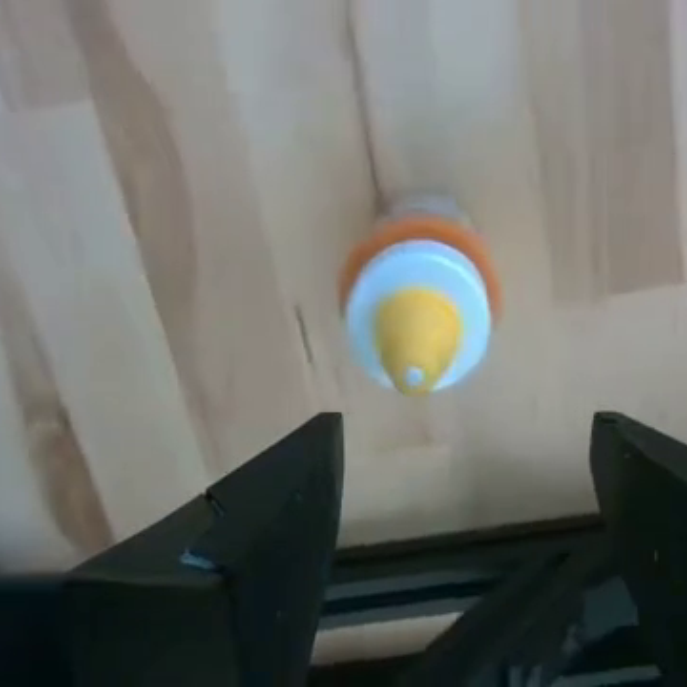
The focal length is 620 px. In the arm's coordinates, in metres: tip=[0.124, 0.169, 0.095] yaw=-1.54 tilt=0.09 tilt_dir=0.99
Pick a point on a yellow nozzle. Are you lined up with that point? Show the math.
Yellow nozzle: pixel (418, 325)
Going straight down, the gripper lands at: (479, 302)
Offset right in the picture ~ -0.015 m
Offset up in the picture ~ 0.011 m, after correcting for the viewing angle (in raw pixels, the point is below the landing spot)
Picture right, in the arm's axes = (cos(yaw), sin(yaw)) = (cos(-1.54), sin(-1.54)) = (0.031, -1.000)
Picture up, in the arm's axes = (-sin(yaw), cos(yaw)) = (1.000, 0.031)
Move = offset right * picture right + offset up * picture up = -0.015 * (0.031, -1.000) + 0.011 * (1.000, 0.031) = (0.011, 0.015) m
New position = tip + move = (0.124, 0.169) + (0.011, 0.015) = (0.135, 0.184) m
Length of the move = sqrt(0.011**2 + 0.015**2) = 0.019 m
Lined up (within 0.02 m)? 0.019 < 0.02, so yes
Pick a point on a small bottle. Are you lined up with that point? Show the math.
Small bottle: pixel (418, 279)
Going straight down, the gripper lands at: (479, 302)
Offset right in the picture ~ -0.015 m
Offset up in the picture ~ 0.020 m
Picture right, in the arm's axes = (cos(yaw), sin(yaw)) = (cos(-1.54), sin(-1.54)) = (0.031, -1.000)
Picture up, in the arm's axes = (-sin(yaw), cos(yaw)) = (1.000, 0.031)
Move = offset right * picture right + offset up * picture up = -0.015 * (0.031, -1.000) + 0.020 * (1.000, 0.031) = (0.020, 0.016) m
New position = tip + move = (0.124, 0.169) + (0.020, 0.016) = (0.144, 0.185) m
Length of the move = sqrt(0.020**2 + 0.016**2) = 0.026 m
Lined up (within 0.02 m)? 0.026 >= 0.02, so no
